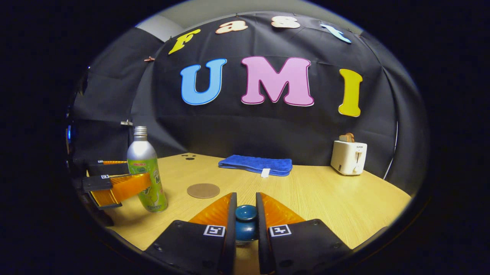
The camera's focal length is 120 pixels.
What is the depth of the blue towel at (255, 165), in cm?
61.3
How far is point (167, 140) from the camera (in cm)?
88.8
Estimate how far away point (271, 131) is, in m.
0.673
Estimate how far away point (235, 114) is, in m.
0.696
